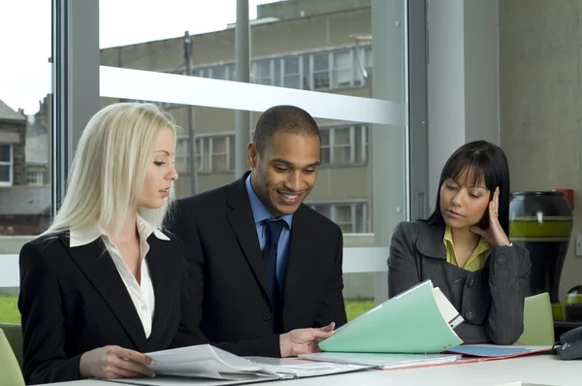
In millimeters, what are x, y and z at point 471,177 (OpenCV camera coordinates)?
(551, -46, 2748)

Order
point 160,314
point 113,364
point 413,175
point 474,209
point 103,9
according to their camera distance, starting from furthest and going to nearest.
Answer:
1. point 413,175
2. point 103,9
3. point 474,209
4. point 160,314
5. point 113,364

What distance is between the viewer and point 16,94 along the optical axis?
126 inches

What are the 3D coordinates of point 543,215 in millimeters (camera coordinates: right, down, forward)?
(1157, 104, 4129)

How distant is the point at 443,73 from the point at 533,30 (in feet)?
1.65

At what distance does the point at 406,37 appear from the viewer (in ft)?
15.3

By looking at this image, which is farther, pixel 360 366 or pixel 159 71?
pixel 159 71

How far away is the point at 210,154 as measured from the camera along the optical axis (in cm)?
440

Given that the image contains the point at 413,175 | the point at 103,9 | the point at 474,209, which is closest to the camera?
the point at 474,209

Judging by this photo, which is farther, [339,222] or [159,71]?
[339,222]

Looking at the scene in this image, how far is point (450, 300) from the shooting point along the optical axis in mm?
2658

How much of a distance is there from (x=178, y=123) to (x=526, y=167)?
177 cm

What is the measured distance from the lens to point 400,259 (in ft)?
8.95

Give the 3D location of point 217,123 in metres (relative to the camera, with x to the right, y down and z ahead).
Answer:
(-0.34, -0.32, 4.19)

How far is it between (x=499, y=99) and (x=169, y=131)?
2.90 metres

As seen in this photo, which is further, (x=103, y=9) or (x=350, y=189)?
(x=350, y=189)

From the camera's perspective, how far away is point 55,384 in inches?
64.4

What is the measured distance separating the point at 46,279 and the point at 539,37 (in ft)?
10.8

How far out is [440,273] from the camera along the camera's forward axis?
2.69 metres

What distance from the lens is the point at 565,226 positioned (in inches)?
164

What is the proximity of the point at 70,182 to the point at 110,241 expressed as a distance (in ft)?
0.67

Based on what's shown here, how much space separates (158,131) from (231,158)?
2198 millimetres

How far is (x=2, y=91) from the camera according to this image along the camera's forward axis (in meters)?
3.17
